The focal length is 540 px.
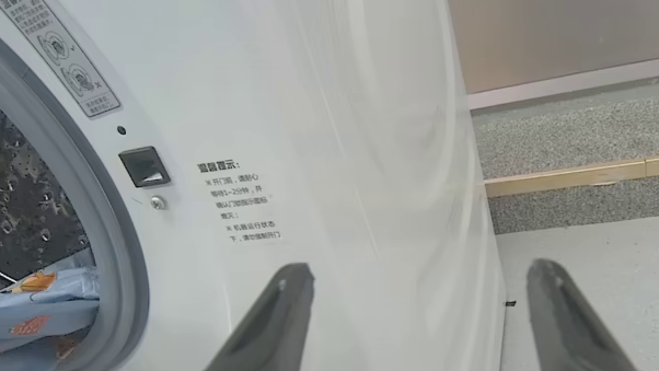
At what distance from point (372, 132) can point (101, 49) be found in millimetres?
163

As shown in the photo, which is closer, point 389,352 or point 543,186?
point 389,352

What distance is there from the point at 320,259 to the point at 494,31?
3.348ft

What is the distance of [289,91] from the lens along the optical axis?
275mm

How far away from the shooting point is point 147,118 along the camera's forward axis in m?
0.307

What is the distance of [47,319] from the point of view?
0.408 metres

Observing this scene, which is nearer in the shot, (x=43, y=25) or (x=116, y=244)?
(x=43, y=25)

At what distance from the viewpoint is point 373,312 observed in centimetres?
33.6

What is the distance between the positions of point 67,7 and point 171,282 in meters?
0.180

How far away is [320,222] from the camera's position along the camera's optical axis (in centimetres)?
28.9

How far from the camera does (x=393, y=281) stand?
1.205ft

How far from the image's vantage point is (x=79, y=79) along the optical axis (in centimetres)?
31.0

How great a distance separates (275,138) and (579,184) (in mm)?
782

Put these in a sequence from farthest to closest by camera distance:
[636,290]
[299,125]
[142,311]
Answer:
[636,290] → [142,311] → [299,125]

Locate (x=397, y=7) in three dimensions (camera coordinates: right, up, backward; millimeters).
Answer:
(56, 146, -441)

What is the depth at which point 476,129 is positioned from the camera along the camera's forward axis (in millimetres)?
1158

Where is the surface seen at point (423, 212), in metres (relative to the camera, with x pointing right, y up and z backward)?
(0.078, -0.023, -0.445)

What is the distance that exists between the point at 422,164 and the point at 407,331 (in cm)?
14.8

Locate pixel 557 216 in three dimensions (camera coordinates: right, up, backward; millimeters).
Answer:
(417, -57, -937)

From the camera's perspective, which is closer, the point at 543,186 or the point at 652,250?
the point at 652,250

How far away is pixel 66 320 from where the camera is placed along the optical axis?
0.413 metres

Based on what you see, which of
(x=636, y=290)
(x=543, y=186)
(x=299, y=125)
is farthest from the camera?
(x=543, y=186)

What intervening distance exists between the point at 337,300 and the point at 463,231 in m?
0.308
